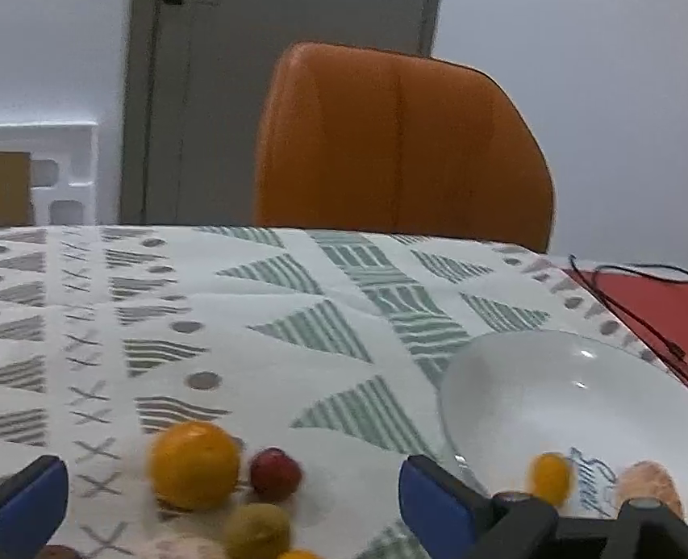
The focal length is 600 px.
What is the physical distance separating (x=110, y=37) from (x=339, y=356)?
143.8 cm

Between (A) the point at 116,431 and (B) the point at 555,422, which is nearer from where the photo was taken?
(A) the point at 116,431

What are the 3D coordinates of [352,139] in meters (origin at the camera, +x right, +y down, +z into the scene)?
(0.015, -0.185, 0.782)

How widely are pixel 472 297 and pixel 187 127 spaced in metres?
1.358

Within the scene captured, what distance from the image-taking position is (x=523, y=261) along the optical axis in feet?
1.920

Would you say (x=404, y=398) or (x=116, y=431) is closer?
(x=116, y=431)

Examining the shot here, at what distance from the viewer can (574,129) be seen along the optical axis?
1.244 metres

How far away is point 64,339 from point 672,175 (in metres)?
1.058

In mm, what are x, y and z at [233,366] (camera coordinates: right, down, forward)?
(-62, 49, 333)

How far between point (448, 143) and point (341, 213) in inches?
8.54

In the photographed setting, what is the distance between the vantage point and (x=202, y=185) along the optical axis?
68.07 inches

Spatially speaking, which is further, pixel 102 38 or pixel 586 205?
pixel 102 38

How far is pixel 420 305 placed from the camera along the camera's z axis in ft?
1.496

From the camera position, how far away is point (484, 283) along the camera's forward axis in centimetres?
51.2

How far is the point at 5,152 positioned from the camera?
143.4 centimetres

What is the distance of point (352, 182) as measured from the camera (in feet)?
2.594

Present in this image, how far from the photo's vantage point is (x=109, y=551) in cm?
21.1

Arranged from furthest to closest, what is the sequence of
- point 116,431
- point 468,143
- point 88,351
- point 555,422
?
1. point 468,143
2. point 555,422
3. point 88,351
4. point 116,431

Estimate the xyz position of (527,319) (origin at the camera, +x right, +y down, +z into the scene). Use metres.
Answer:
(0.151, 0.031, 0.473)

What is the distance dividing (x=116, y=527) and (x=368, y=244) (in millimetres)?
372

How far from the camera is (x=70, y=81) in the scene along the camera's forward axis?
1465mm

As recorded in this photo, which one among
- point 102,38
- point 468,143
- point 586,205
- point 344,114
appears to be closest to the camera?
point 344,114

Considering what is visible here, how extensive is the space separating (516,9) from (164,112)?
3.282ft
